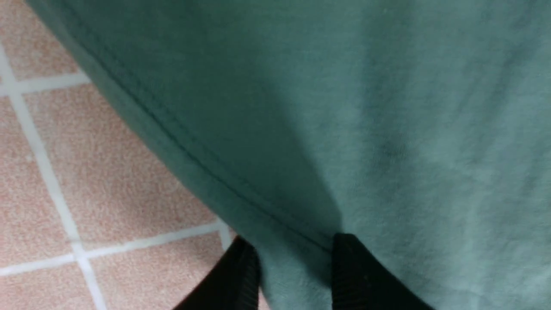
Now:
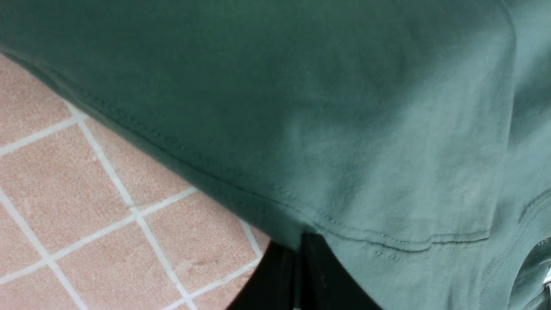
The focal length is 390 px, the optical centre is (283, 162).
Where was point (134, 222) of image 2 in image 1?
[74, 263]
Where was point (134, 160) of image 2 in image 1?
[95, 175]
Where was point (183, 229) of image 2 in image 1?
[146, 286]
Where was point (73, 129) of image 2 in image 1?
[1, 104]
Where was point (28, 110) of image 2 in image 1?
out of view
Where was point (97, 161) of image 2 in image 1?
[33, 163]
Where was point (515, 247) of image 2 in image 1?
out of view
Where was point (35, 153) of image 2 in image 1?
out of view
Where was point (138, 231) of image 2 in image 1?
[77, 277]
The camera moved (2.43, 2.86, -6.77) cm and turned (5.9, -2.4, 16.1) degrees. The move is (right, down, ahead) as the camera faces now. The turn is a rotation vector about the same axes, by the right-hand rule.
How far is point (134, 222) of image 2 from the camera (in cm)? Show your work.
Same point in image 1: (74, 263)
Lens distortion: small
With the camera's turn undone = (74, 263) rotated by (-5.9, 2.4, -16.1) degrees = (129, 358)
Parallax in y = 358 − 222 = 136 px
Pixels from centre = 358 − 162 = 196 px
Depth = (focal length × move down − pixels from centre × move ahead) / parallax = (390 × 2.86 − 196 × (-6.77)) / 136 = (1115.4 − (-1326.92)) / 136 = 2442.32 / 136 = 18.0 cm
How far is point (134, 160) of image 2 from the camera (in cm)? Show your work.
Same point in image 1: (95, 175)
Lens distortion: small
With the camera's turn undone = (95, 175) rotated by (-5.9, 2.4, -16.1) degrees = (128, 264)
Parallax in y = 264 − 160 = 104 px
Pixels from centre = 264 − 162 = 102 px
Depth = (focal length × move down − pixels from centre × move ahead) / parallax = (390 × 2.86 − 102 × (-6.77)) / 104 = (1115.4 − (-690.54)) / 104 = 1805.94 / 104 = 17.4 cm
